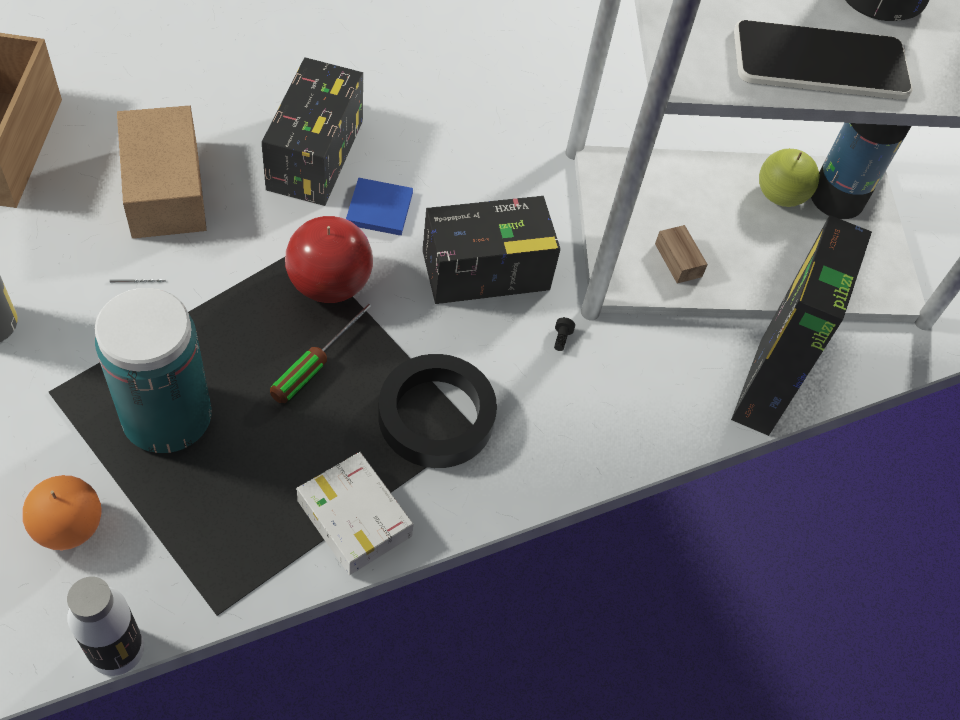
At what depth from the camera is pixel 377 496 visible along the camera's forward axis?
38.43 inches

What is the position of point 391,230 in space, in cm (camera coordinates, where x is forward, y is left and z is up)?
(116.5, 9.0, 13.2)

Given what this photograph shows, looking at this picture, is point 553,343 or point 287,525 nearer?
point 287,525

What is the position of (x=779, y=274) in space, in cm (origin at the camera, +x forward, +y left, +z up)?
(117.3, -30.8, 8.8)

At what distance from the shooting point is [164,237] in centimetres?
113.9

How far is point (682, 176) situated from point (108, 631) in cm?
74.7

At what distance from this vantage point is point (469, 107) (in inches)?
50.28

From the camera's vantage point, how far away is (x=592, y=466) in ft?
3.431

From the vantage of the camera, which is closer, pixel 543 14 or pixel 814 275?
pixel 814 275

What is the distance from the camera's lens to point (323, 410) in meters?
1.048

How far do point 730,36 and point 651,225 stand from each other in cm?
27.8

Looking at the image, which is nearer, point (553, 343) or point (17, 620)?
point (17, 620)

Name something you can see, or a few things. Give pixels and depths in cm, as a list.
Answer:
- screwdriver [305,368]: 104.6 cm
- bolt [563,331]: 110.7 cm

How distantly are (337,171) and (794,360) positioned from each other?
51.0cm

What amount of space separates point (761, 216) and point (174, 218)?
60.7 centimetres

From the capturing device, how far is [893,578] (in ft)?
6.151

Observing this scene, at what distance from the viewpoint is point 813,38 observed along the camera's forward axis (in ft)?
3.095

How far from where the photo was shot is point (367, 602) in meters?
1.766
